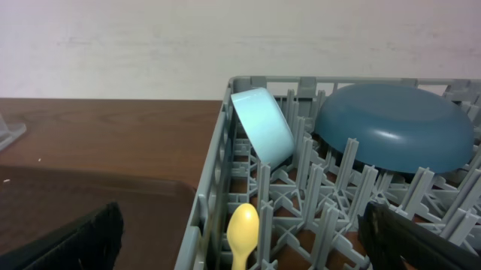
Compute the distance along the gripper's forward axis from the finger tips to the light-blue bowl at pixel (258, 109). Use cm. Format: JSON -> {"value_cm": 20.6}
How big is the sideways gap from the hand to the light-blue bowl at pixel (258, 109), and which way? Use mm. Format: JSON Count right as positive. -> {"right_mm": 22}
